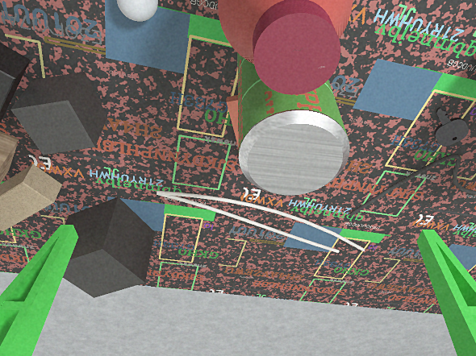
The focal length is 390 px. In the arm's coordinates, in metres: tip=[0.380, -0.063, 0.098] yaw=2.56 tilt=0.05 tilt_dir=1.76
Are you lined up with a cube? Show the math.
Cube: pixel (61, 113)
Spot straight below the gripper: (241, 1)
Gap right in the image ≈ -0.124 m
Gap up in the image ≈ -0.060 m
Image right, in the arm's axes = (cos(yaw), sin(yaw)) = (cos(2.56), sin(2.56)) = (-0.836, 0.549)
Image up, in the arm's axes = (-sin(yaw), cos(yaw)) = (-0.549, -0.836)
Move = gap right × image right + gap up × image up = -0.124 × (-0.836, 0.549) + (-0.060) × (-0.549, -0.836) = (0.137, -0.018) m
New position = tip + move = (0.380, -0.063) + (0.137, -0.018) = (0.517, -0.081) m
Length of the move = √(0.137² + (-0.018)²) = 0.138 m
Lined up (within 0.02 m)? 0.138 ≥ 0.02, so no
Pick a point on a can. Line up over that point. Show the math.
Can: pixel (288, 135)
Spot straight below the gripper: (241, 1)
Gap right in the image ≈ 0.020 m
Gap up in the image ≈ -0.010 m
Image right, in the arm's axes = (cos(yaw), sin(yaw)) = (cos(2.56), sin(2.56)) = (-0.836, 0.549)
Image up, in the arm's axes = (-sin(yaw), cos(yaw)) = (-0.549, -0.836)
Move = gap right × image right + gap up × image up = 0.020 × (-0.836, 0.549) + (-0.010) × (-0.549, -0.836) = (-0.011, 0.019) m
New position = tip + move = (0.380, -0.063) + (-0.011, 0.019) = (0.369, -0.044) m
Length of the move = √((-0.011)² + 0.019²) = 0.022 m
Lined up already (within 0.02 m)? 0.022 ≥ 0.02, so no
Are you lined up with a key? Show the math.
Key: pixel (449, 129)
Spot straight below the gripper: (241, 1)
Gap right in the image ≈ 0.181 m
Gap up in the image ≈ -0.105 m
Image right, in the arm's axes = (cos(yaw), sin(yaw)) = (cos(2.56), sin(2.56)) = (-0.836, 0.549)
Image up, in the arm's axes = (-sin(yaw), cos(yaw)) = (-0.549, -0.836)
Move = gap right × image right + gap up × image up = 0.181 × (-0.836, 0.549) + (-0.105) × (-0.549, -0.836) = (-0.094, 0.187) m
New position = tip + move = (0.380, -0.063) + (-0.094, 0.187) = (0.286, 0.124) m
Length of the move = √((-0.094)² + 0.187²) = 0.209 m
Lined up (within 0.02 m)? 0.209 ≥ 0.02, so no
